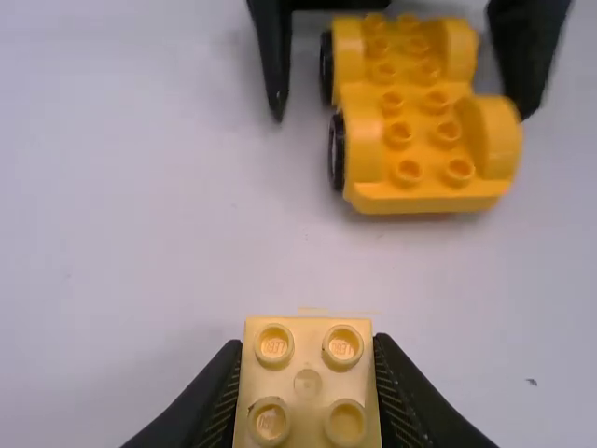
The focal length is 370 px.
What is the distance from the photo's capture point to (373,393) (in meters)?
0.081

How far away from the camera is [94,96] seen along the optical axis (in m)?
0.161

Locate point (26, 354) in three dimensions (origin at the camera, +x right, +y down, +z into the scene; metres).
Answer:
(-0.083, 0.037, 0.107)

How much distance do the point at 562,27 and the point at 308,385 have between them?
144 mm

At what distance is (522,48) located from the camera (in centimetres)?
14.5

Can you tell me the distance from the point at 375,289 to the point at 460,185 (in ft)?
0.141

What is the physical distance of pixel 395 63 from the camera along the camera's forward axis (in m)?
0.145

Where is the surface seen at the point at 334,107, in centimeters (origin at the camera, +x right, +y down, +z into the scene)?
(1.2, -5.3, 16.1)

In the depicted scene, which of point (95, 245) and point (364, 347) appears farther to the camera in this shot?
point (95, 245)

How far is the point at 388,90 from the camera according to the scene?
5.43 inches

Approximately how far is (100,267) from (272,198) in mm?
63

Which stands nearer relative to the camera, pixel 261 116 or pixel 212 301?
pixel 212 301

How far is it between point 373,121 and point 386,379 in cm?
7.5

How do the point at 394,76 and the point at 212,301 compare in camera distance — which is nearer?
the point at 212,301

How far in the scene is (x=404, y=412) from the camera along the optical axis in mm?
63

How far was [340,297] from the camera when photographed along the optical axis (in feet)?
0.386

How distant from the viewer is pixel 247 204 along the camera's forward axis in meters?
0.135
